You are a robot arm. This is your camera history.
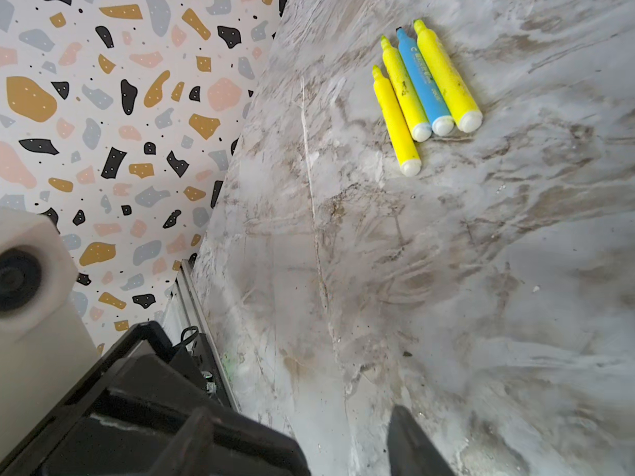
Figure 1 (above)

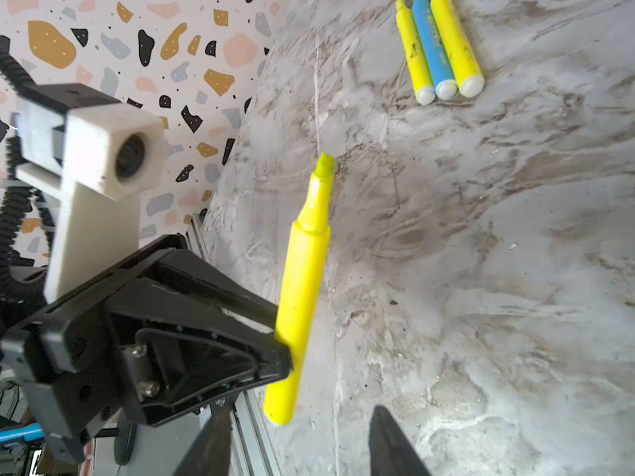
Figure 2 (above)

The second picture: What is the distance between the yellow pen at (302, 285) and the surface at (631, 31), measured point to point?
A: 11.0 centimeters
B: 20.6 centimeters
B
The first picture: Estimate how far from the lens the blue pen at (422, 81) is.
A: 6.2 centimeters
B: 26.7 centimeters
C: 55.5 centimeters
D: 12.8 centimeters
B
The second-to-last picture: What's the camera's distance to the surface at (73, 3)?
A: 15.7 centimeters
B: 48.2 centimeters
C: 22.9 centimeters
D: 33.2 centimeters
B
